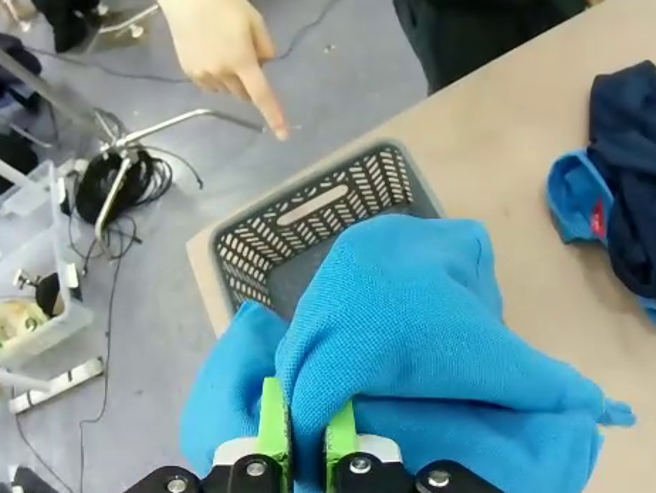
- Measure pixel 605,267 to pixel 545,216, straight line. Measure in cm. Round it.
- 9 cm or so.
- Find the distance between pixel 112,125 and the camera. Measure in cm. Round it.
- It's roughly 209 cm from the lens.
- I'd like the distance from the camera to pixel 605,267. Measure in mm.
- About 511 mm from the camera.
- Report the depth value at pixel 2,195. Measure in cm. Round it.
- That's 204 cm.
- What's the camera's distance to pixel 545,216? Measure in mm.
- It's about 550 mm away.
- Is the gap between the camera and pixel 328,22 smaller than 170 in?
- Yes
